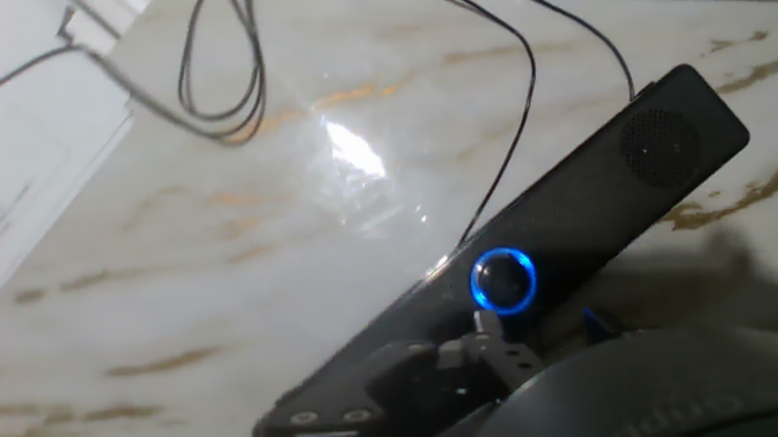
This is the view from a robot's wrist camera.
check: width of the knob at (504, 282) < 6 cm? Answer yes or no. Yes.
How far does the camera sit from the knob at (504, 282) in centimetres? 33.2
